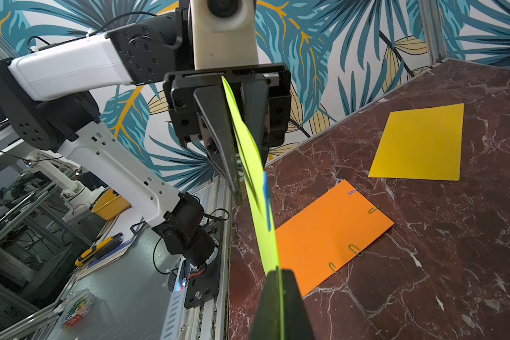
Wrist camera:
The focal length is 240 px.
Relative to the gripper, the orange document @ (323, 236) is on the right.
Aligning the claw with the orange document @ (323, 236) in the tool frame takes 8 centimeters to the right and 24 centimeters down.
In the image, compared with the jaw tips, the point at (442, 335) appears lower.
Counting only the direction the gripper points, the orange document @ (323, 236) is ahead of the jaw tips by 26 centimeters.
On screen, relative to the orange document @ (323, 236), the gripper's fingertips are lower.
